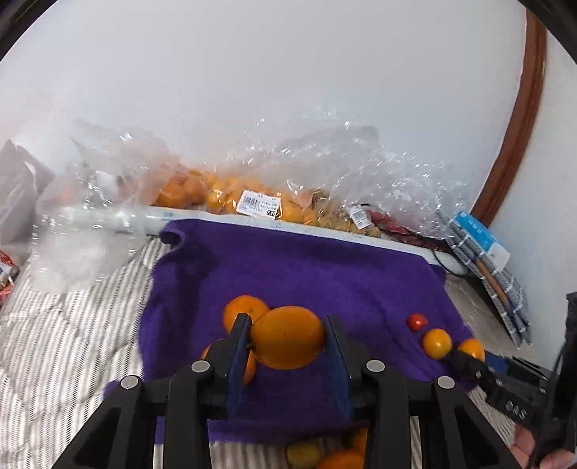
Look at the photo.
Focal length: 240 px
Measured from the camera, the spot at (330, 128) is 38.8cm away.
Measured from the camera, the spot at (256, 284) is 24.6cm away.
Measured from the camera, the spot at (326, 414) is 14.6cm away.
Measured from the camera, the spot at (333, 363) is 9.0cm away.
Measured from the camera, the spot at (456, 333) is 22.4cm away.
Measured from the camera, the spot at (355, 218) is 35.9cm away.
